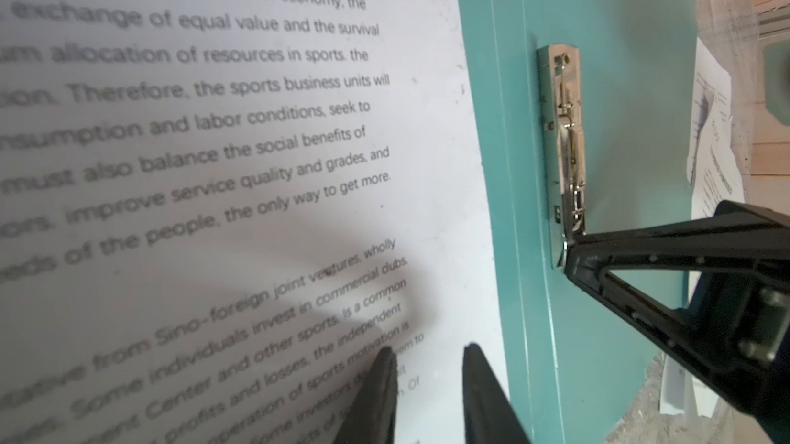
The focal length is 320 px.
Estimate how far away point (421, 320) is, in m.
0.10
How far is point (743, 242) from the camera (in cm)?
12.3
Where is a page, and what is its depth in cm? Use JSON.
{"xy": [234, 225], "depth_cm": 7.1}
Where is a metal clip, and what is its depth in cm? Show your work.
Pixel: (559, 58)
Edge pixels: (557, 44), (570, 243)
Apparent size = sqrt((570 - 557)^2 + (243 - 44)^2) = 199 px
Real size: about 8.4 cm
Distance from the camera = focal length * real size / apparent size = 320 * 8.4 / 199 = 13.5 cm
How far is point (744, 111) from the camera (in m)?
0.49
